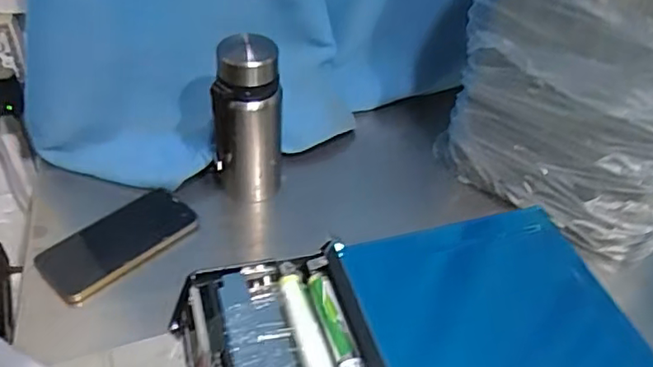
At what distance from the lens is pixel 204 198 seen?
0.704m

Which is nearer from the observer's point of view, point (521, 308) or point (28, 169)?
point (521, 308)

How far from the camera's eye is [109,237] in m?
0.639

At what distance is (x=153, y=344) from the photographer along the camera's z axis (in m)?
0.426

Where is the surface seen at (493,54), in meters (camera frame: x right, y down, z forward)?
(0.173, -0.134, 0.625)

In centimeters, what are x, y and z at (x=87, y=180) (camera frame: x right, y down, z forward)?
(-29.1, -0.4, 72.0)

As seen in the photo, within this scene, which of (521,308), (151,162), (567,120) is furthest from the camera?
(151,162)

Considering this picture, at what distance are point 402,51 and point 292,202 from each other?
28.4 centimetres

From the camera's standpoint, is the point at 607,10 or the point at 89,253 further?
the point at 89,253

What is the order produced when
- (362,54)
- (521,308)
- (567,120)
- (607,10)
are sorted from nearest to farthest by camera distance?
(521,308)
(607,10)
(567,120)
(362,54)

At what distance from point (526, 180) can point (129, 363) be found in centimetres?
45.4

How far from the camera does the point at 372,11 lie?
84.9 centimetres

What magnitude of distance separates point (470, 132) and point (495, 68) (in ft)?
0.329

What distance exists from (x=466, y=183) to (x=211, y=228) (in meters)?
0.326

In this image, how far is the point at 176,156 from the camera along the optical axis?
699mm

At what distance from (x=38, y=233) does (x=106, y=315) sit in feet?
0.444

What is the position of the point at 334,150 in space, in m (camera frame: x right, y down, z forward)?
(0.010, -0.045, 0.798)

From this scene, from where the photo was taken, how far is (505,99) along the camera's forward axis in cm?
64.8

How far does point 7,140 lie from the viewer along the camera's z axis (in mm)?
856

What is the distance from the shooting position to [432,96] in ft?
2.852

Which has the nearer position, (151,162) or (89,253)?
(89,253)

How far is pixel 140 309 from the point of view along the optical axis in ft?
1.899

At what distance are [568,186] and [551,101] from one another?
0.094 m
